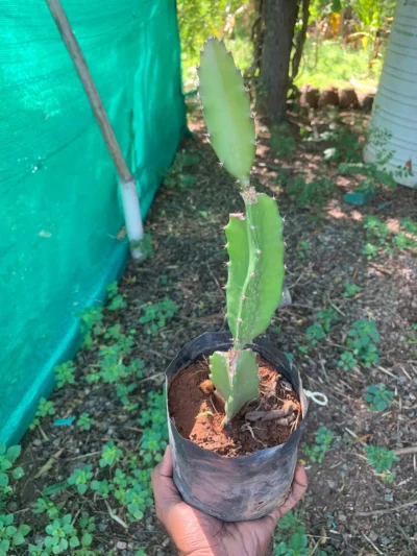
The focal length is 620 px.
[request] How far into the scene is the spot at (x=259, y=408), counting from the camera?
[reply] The depth is 0.639m.
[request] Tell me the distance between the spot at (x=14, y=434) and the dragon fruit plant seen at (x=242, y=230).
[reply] Roughly 0.477m.
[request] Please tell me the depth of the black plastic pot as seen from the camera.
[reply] It's roughly 0.583m from the lens.
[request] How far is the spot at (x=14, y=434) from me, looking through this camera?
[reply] Maybe 0.827m.
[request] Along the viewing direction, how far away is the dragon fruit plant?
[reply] Estimated at 0.547m.
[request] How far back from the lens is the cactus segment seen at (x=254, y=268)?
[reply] That's 0.527m.
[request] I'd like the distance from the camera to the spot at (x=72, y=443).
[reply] Its depth is about 0.850m.
